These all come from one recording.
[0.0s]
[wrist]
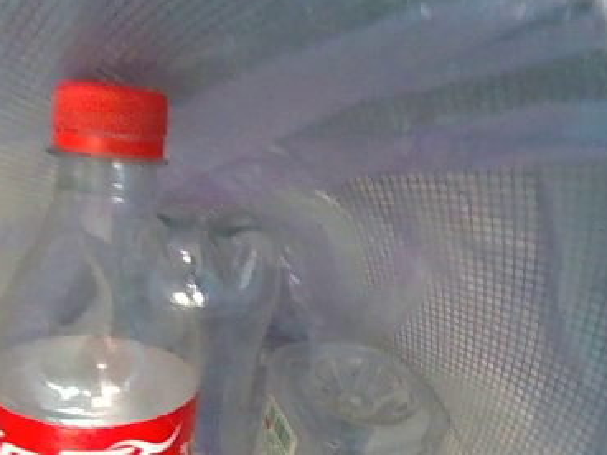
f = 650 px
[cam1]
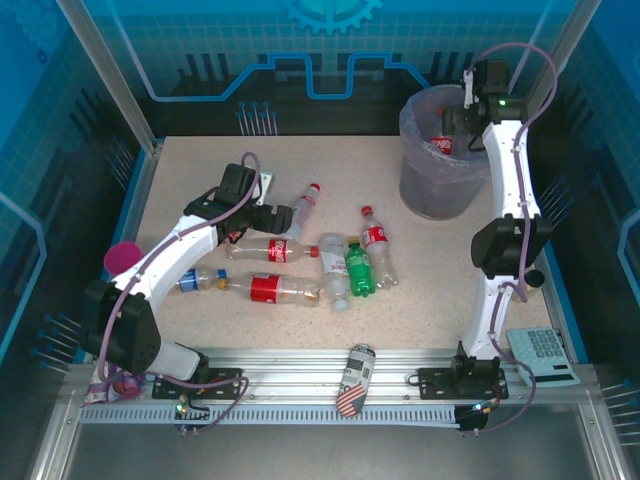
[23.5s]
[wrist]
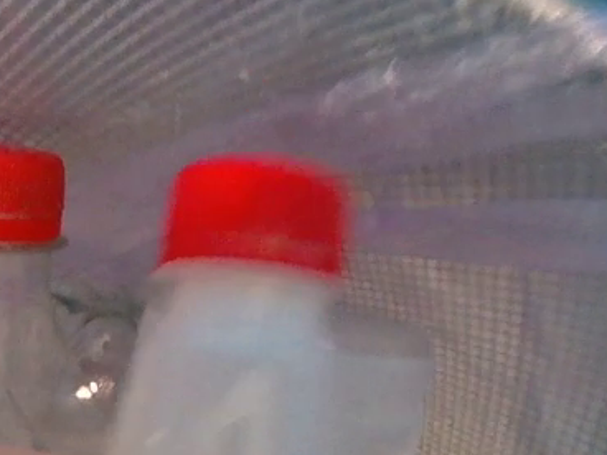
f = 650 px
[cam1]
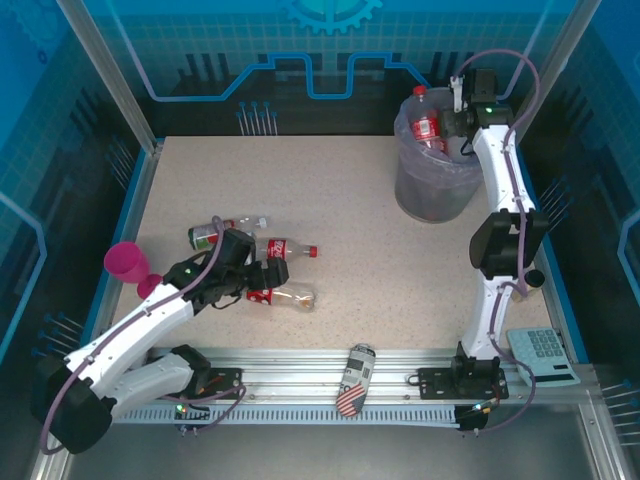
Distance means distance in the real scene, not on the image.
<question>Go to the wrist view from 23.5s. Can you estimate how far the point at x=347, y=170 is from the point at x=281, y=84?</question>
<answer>About 27 mm.</answer>
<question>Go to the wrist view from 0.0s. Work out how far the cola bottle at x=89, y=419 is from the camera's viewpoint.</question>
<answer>I'd estimate 158 mm.</answer>
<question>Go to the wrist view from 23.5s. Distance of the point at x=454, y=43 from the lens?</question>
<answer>Roughly 107 mm.</answer>
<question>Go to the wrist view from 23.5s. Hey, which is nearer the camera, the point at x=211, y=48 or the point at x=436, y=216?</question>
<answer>The point at x=211, y=48 sits closer.</answer>
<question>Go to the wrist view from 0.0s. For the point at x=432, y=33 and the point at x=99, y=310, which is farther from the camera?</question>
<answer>The point at x=99, y=310 is the farther one.</answer>
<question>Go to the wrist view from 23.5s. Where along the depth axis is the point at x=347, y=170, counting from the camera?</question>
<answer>Close to 138 mm.</answer>
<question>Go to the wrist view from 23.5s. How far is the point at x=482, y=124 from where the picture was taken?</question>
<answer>Looks like 115 mm.</answer>
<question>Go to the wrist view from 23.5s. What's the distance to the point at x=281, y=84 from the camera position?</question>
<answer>Around 119 mm.</answer>
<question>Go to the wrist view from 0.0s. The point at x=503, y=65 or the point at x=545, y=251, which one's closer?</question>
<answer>That's the point at x=503, y=65.</answer>
